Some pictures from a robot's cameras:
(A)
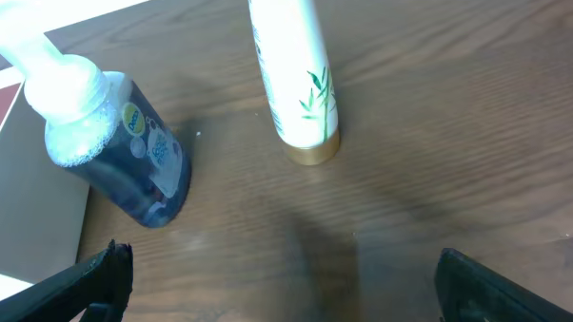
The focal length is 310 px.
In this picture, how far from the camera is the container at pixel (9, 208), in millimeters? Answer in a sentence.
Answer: The container at pixel (9, 208) is at a depth of 207 millimeters.
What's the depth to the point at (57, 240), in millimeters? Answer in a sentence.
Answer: The camera sees the point at (57, 240) at a depth of 242 millimeters.
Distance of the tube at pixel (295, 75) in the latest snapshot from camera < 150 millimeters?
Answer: No.
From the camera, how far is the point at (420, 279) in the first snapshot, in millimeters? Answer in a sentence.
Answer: From where the picture was taken, the point at (420, 279) in the first snapshot is about 187 millimeters away.
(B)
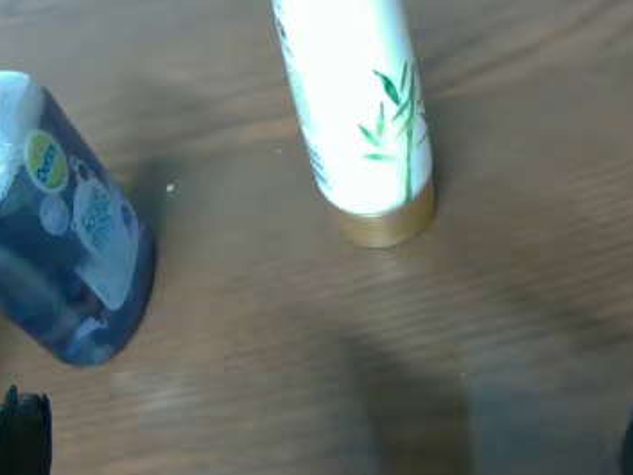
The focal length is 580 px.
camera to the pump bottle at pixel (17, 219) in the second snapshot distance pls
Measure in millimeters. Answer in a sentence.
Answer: From the lens, the pump bottle at pixel (17, 219) in the second snapshot is about 196 millimeters away.
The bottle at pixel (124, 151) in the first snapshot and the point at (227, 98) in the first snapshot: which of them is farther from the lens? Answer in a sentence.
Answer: In terms of distance to the camera, between the bottle at pixel (124, 151) in the first snapshot and the point at (227, 98) in the first snapshot the larger belongs to the point at (227, 98) in the first snapshot.
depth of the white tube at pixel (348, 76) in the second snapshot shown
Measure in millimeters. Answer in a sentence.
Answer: The distance from the camera to the white tube at pixel (348, 76) in the second snapshot shown is 183 millimeters.
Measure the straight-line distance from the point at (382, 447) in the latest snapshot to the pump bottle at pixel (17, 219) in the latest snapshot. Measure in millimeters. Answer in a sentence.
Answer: The distance of the point at (382, 447) in the latest snapshot from the pump bottle at pixel (17, 219) in the latest snapshot is about 146 millimeters.
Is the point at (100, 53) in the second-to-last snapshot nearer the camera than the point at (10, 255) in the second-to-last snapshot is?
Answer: No.
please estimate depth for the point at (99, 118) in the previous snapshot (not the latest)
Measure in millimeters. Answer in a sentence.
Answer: By my estimate, the point at (99, 118) in the previous snapshot (not the latest) is 183 millimeters from the camera.
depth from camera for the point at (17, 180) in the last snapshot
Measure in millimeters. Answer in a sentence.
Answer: The camera is separated from the point at (17, 180) in the last snapshot by 195 millimeters.
